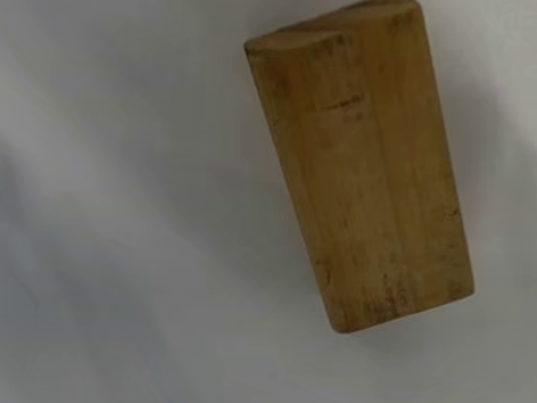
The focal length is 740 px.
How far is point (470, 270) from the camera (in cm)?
13.2
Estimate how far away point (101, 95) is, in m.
0.136
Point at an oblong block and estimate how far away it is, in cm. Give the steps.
Location: (358, 157)
Edges: (288, 189), (446, 139)
Apparent size = √((446 − 288)² + (189 − 139)²) = 166 px
Real size ≈ 2.7 cm
Distance = focal length × real size ÷ apparent size = 740 × 2.7 ÷ 166 = 12.0 cm
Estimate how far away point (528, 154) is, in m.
0.147
